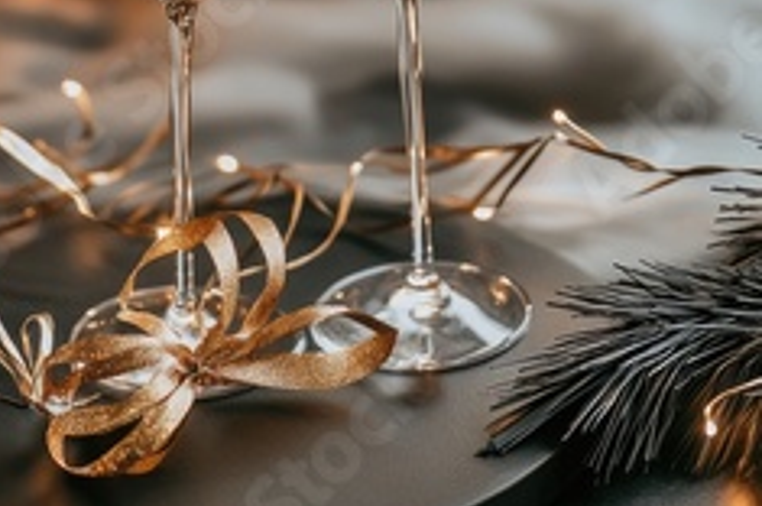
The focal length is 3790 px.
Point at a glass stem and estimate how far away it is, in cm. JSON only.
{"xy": [413, 118], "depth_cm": 106.8}
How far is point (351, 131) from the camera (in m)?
1.277
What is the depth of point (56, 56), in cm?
133.9
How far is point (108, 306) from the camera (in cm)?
109.6
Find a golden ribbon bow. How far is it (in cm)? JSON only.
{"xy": [176, 368], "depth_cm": 102.3}
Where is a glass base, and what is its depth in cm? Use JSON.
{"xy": [432, 313], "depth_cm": 107.3}
